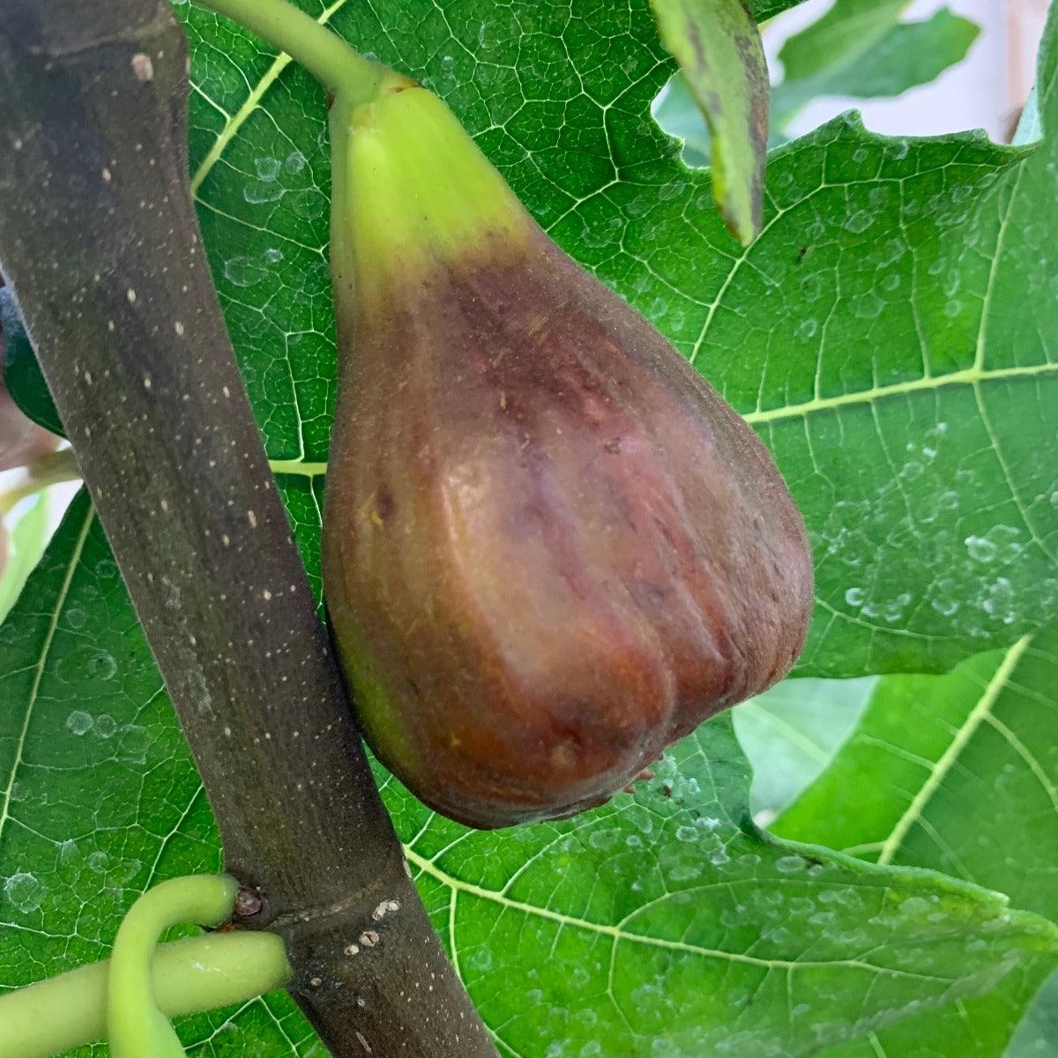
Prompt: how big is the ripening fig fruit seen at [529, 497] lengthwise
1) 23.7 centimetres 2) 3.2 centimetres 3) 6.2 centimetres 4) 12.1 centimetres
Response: 3

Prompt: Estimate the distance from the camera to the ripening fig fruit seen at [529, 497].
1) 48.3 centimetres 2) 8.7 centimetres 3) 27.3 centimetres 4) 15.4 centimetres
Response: 4

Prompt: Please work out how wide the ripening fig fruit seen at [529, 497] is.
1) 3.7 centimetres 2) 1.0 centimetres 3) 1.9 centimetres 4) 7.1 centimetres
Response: 1

